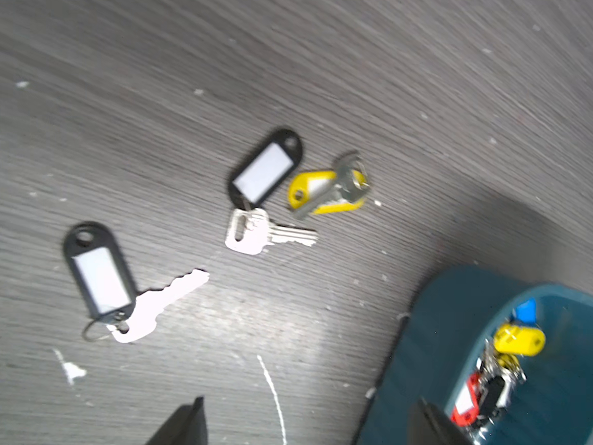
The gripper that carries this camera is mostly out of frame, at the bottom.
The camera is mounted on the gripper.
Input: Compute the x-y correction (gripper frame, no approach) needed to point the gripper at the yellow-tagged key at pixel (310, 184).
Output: Right: 7 mm and up: 24 mm.
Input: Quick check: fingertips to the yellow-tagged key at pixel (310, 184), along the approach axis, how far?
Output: About 122 mm.
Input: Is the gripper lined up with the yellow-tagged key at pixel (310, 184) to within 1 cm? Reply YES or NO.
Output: NO.
